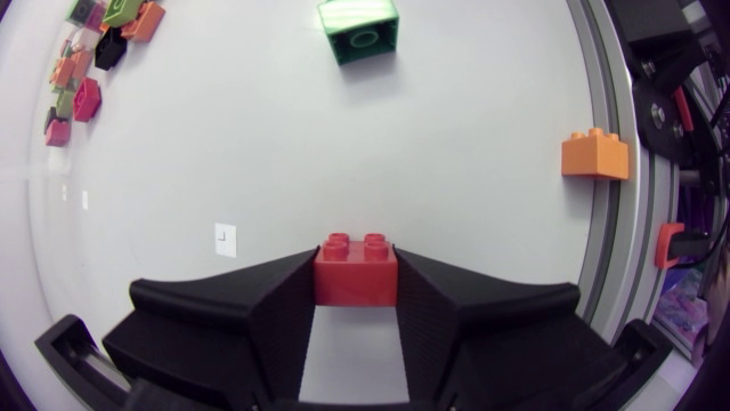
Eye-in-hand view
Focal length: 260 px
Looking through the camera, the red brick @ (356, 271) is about 9.1 centimetres away.
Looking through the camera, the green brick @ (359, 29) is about 10.0 centimetres away.
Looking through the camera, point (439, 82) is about 11.8 centimetres away.
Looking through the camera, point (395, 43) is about 11.2 centimetres away.
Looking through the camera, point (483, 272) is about 11.8 centimetres away.
